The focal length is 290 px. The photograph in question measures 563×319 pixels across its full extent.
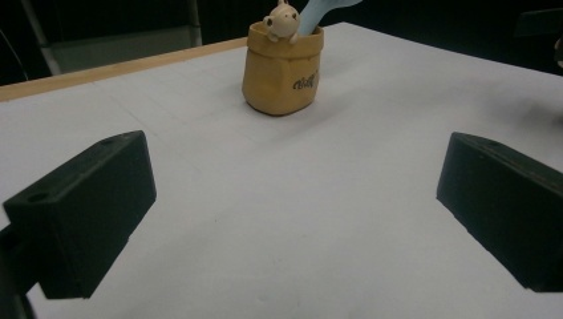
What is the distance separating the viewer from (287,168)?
0.770 ft

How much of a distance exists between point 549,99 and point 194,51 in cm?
51.3

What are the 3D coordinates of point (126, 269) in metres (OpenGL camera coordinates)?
(-0.085, -0.059, -0.156)

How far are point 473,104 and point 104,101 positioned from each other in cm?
43.0

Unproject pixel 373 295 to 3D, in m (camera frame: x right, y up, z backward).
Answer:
(0.049, -0.073, -0.154)

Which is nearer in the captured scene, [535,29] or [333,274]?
[333,274]

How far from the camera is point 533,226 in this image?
0.07 metres

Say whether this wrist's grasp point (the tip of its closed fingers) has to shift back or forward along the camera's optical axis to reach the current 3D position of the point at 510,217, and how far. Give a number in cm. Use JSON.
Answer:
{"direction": "back", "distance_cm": 3.7}

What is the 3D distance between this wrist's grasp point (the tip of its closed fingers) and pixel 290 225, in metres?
0.09

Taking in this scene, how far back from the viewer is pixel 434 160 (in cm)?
25.6

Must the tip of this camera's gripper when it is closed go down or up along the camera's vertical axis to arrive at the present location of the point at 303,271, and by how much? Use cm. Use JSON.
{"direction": "down", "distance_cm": 6.8}

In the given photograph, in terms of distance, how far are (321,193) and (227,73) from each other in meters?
0.24

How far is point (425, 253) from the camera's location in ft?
0.58

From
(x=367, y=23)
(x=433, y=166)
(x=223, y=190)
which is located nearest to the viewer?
(x=223, y=190)

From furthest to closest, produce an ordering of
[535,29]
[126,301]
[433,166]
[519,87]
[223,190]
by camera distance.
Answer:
[519,87] → [535,29] → [433,166] → [223,190] → [126,301]

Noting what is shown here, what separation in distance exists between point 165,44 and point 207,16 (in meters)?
0.32

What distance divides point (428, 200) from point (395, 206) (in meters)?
0.03

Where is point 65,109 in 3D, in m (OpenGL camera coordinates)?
(-0.216, 0.050, -0.286)

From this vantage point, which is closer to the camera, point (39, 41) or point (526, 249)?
point (526, 249)

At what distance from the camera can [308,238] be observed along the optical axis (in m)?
0.18

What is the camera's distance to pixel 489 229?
0.08 metres

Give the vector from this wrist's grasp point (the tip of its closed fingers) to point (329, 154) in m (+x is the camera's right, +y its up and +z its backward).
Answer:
(0.037, 0.000, -0.145)

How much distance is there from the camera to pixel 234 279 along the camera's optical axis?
15.6cm

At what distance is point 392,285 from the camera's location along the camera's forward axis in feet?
0.52

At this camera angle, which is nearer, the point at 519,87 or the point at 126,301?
the point at 126,301

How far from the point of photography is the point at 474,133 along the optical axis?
11.75 inches

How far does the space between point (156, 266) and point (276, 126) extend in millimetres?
168
